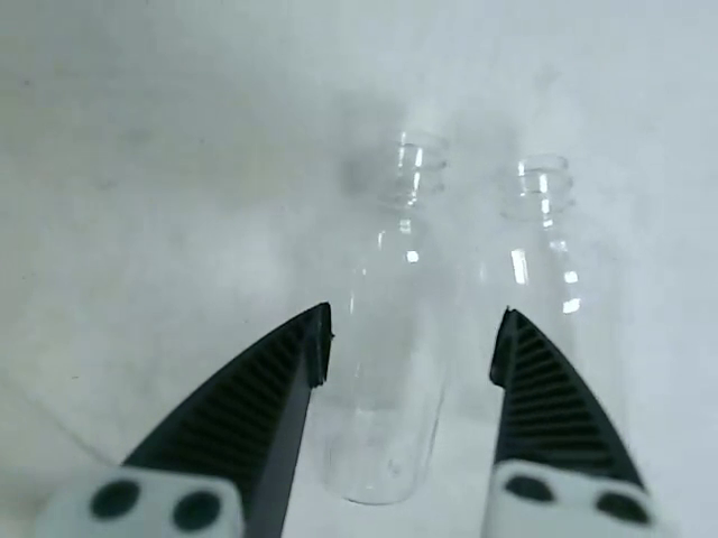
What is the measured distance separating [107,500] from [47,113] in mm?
124

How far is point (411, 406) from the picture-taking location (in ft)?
0.612

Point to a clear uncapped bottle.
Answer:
(392,337)

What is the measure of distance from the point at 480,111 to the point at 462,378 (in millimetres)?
91

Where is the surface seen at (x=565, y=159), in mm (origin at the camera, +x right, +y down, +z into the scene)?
(57, -32, 148)

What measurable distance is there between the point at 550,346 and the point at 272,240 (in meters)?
0.090

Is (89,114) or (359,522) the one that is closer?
(89,114)

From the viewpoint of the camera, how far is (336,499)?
8.22 inches

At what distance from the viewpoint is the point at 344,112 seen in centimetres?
14.5

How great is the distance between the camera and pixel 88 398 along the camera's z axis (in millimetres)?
192

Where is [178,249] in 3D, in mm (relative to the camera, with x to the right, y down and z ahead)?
(-61, -6, 164)

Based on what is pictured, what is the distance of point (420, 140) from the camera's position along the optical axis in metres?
0.147

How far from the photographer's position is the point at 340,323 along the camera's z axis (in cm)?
17.3

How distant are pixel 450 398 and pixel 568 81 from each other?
0.111 metres

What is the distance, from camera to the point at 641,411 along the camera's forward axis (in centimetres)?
18.2

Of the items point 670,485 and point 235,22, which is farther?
point 670,485

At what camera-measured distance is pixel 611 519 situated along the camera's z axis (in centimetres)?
7.1
